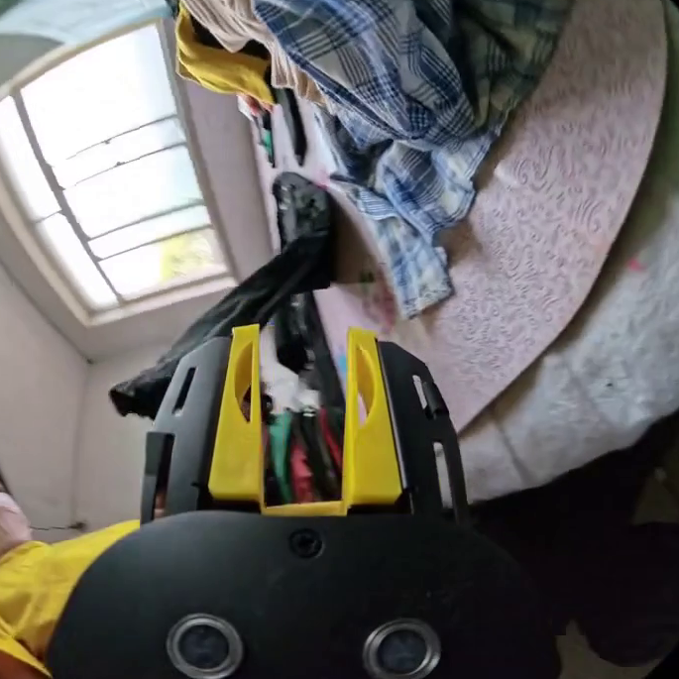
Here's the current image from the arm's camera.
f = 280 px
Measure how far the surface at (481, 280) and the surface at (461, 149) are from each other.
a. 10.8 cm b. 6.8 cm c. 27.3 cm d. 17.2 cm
a

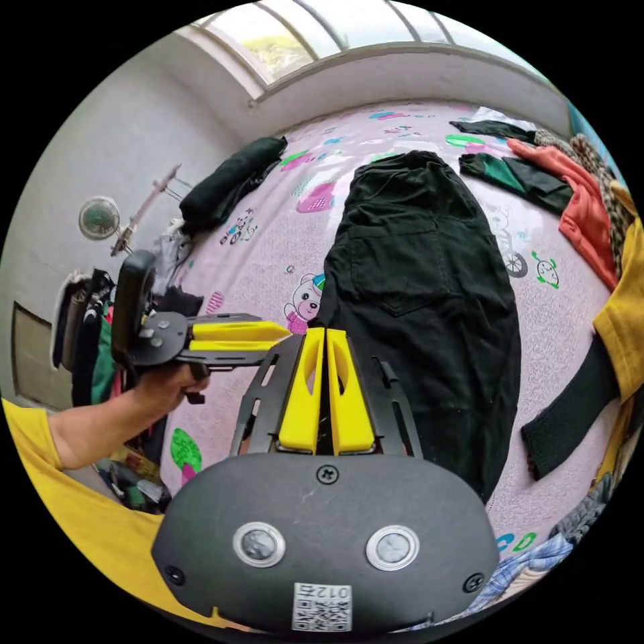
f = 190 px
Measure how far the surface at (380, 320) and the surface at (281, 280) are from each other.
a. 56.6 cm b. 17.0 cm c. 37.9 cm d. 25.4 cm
d

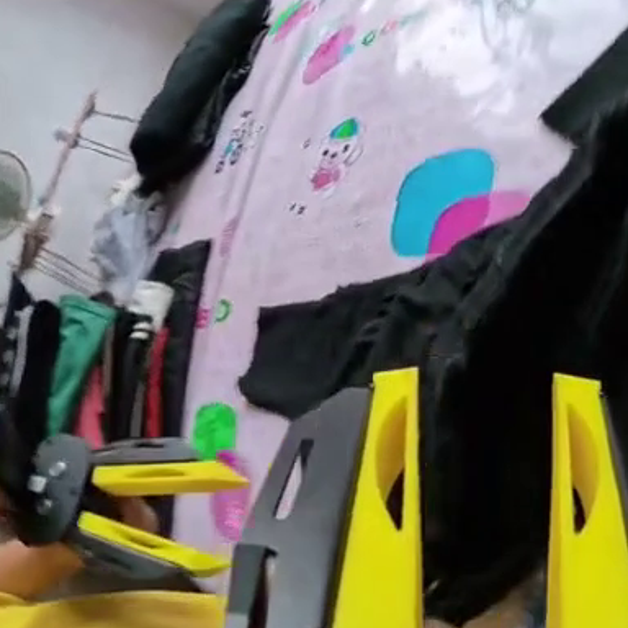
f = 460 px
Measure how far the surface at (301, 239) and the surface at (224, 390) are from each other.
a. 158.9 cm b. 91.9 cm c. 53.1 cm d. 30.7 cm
d

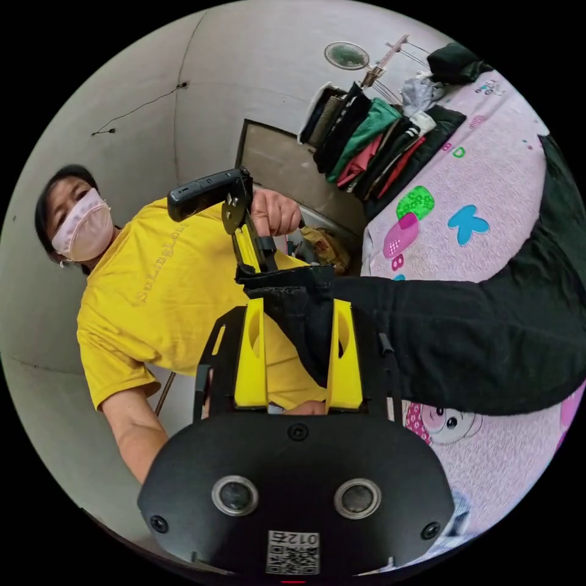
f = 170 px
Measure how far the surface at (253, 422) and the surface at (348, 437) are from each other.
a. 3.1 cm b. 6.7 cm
a

